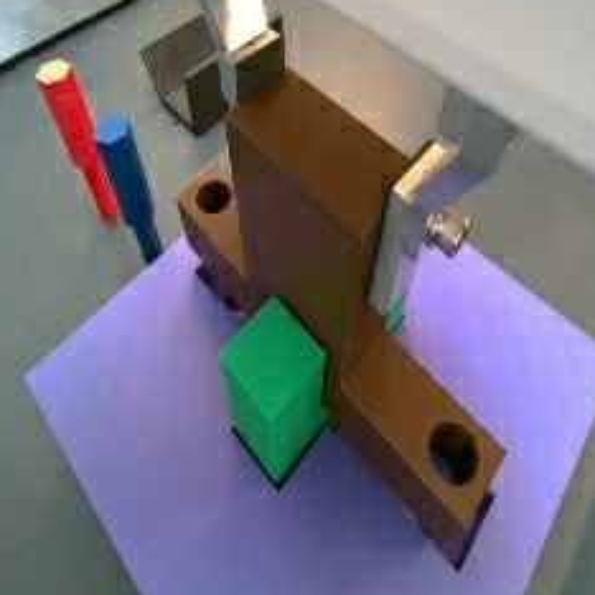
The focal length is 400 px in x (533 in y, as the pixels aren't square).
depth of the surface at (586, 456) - 24.8 centimetres
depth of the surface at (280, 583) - 16.8 centimetres
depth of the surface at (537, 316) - 23.1 centimetres
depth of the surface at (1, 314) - 29.5 centimetres
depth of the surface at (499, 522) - 18.0 centimetres
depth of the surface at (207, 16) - 13.8 centimetres
